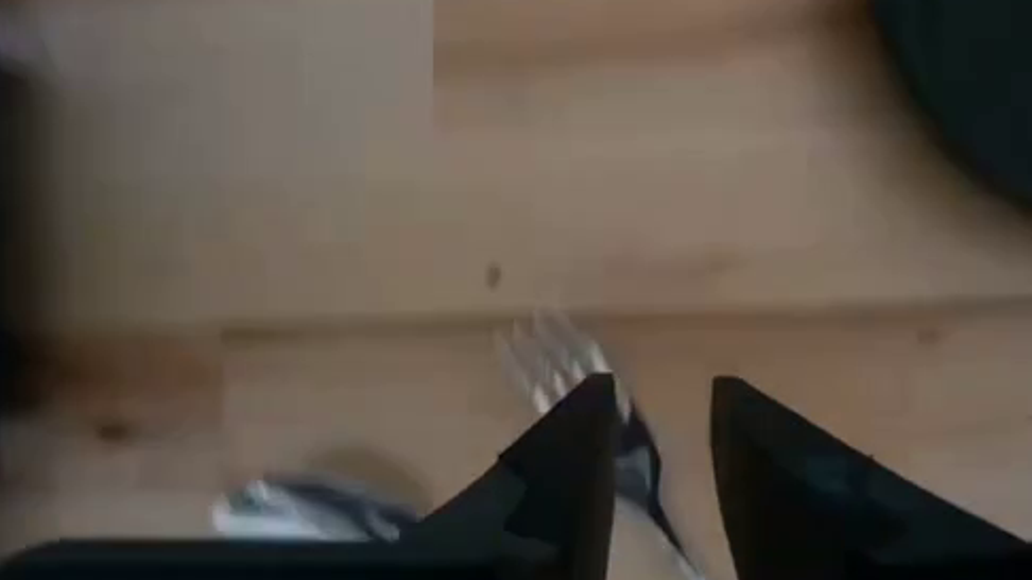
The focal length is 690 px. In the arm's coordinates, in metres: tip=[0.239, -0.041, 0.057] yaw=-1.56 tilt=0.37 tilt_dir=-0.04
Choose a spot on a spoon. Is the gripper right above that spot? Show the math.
Spoon: pixel (317, 510)
Going straight down, the gripper lands at: (643, 371)
Offset right in the picture ~ -0.086 m
Offset up in the picture ~ -0.037 m
Picture right, in the arm's axes = (cos(yaw), sin(yaw)) = (cos(-1.56), sin(-1.56)) = (0.011, -1.000)
Picture up, in the arm's axes = (-sin(yaw), cos(yaw)) = (1.000, 0.011)
Move = offset right * picture right + offset up * picture up = -0.086 * (0.011, -1.000) + (-0.037) * (1.000, 0.011) = (-0.038, 0.086) m
Goal = tip + move = (0.239, -0.041) + (-0.038, 0.086) = (0.201, 0.045) m
Length of the move = sqrt((-0.038)**2 + 0.086**2) = 0.094 m
Lined up (within 0.02 m)? 0.094 >= 0.02, so no
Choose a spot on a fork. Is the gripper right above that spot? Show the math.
Fork: pixel (559, 362)
Going straight down, the gripper lands at: (643, 371)
Offset right in the picture ~ -0.022 m
Offset up in the picture ~ 0.002 m
Picture right, in the arm's axes = (cos(yaw), sin(yaw)) = (cos(-1.56), sin(-1.56)) = (0.011, -1.000)
Picture up, in the arm's axes = (-sin(yaw), cos(yaw)) = (1.000, 0.011)
Move = offset right * picture right + offset up * picture up = -0.022 * (0.011, -1.000) + 0.002 * (1.000, 0.011) = (0.002, 0.022) m
Goal = tip + move = (0.239, -0.041) + (0.002, 0.022) = (0.241, -0.019) m
Length of the move = sqrt(0.002**2 + 0.022**2) = 0.022 m
Lined up (within 0.02 m)? 0.022 >= 0.02, so no
